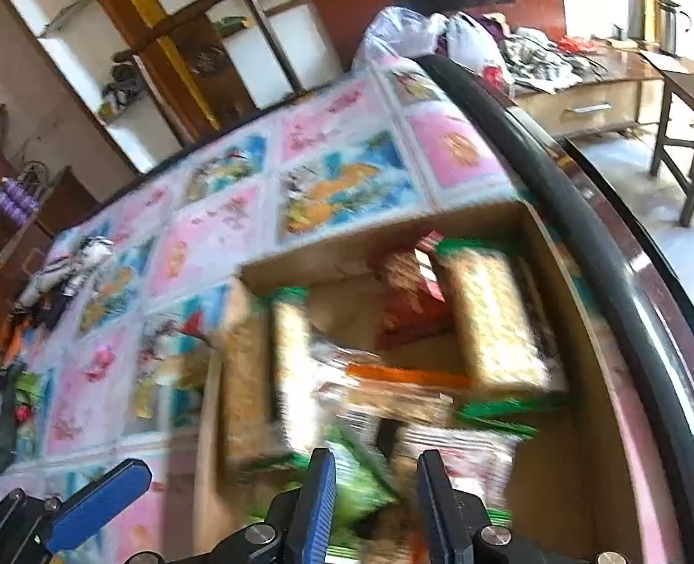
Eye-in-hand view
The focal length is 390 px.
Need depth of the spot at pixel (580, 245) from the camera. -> 22.6 cm
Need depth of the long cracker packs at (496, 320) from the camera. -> 18.3 cm
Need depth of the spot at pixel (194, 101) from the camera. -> 135.3 cm
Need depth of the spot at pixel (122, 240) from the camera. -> 49.8 cm
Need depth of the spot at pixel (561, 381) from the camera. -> 16.4 cm
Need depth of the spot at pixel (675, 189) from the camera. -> 110.6 cm
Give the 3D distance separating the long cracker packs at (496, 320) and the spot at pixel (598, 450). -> 8.1 cm
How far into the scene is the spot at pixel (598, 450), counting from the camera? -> 13.8 cm
